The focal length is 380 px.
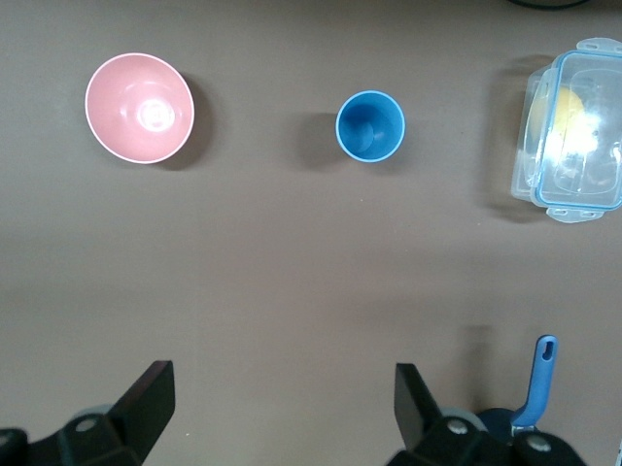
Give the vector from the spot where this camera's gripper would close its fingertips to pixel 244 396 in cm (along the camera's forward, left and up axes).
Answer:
(44.5, 10.1, -20.4)

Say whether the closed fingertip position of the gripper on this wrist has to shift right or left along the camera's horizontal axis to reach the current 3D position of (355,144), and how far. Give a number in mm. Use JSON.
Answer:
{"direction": "right", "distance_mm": 72}

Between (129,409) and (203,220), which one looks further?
(203,220)

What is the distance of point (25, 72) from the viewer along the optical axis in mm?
511

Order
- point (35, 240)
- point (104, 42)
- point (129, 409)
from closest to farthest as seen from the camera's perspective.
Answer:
point (129, 409) < point (104, 42) < point (35, 240)

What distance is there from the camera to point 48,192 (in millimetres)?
539

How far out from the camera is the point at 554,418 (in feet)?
2.139

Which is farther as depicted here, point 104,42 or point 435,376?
point 435,376

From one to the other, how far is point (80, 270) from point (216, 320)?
0.708 ft

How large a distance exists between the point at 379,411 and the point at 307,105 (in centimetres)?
50.6

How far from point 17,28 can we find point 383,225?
0.574m

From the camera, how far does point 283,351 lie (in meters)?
0.600

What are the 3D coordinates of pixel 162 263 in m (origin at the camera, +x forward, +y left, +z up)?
(0.565, 0.227, -0.044)

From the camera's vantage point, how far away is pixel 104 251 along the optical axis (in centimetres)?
55.7

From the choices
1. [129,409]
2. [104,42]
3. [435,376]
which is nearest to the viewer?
[129,409]

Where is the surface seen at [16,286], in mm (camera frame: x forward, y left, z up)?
(557, 445, -78)

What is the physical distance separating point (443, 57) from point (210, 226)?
0.421m

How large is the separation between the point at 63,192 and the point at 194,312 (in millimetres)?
257

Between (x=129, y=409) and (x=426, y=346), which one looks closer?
(x=129, y=409)

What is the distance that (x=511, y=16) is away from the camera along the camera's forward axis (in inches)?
21.17

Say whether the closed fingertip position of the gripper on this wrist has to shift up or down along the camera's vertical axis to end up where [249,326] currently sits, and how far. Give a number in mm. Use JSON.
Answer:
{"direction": "down", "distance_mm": 85}

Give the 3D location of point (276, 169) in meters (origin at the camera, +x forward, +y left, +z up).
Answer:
(0.553, 0.054, 0.096)

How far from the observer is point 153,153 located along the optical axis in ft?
1.680

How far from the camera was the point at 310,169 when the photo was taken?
55.6cm

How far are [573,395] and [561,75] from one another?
1.741ft

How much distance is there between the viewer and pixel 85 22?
0.506m

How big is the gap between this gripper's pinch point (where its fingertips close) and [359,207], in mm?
426
